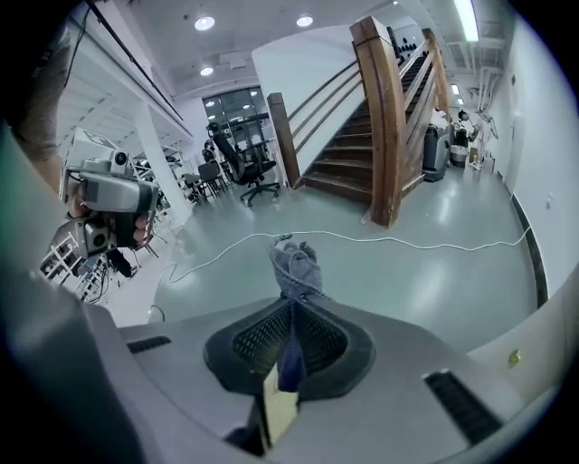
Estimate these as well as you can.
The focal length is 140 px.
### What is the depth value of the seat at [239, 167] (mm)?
I'd say 1460mm.

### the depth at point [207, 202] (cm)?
Estimated at 267.9cm.

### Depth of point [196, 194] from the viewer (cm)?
Its depth is about 318.2cm.

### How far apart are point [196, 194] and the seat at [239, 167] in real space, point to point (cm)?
Just about 265.1cm.

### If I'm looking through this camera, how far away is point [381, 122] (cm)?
53.7cm from the camera.

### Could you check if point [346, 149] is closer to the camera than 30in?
nope

